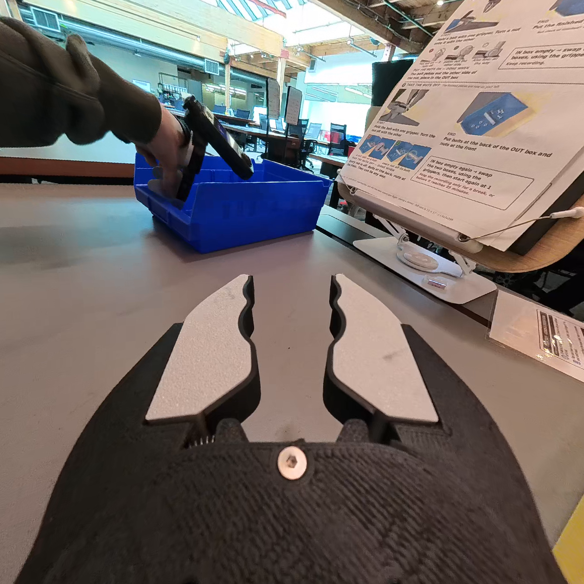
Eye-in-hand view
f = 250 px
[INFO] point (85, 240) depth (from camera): 34.6 centimeters
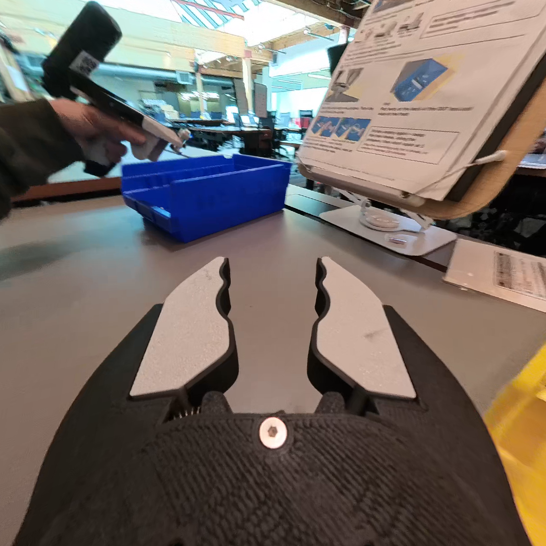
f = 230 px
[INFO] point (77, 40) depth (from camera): 28.5 centimeters
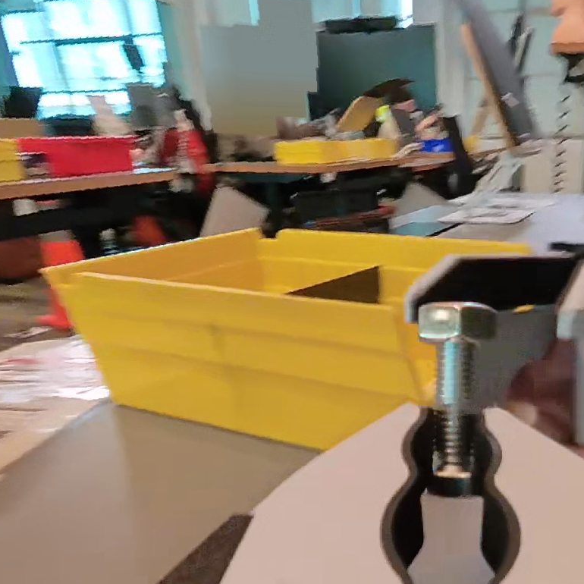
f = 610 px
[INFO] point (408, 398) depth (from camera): 33.1 centimeters
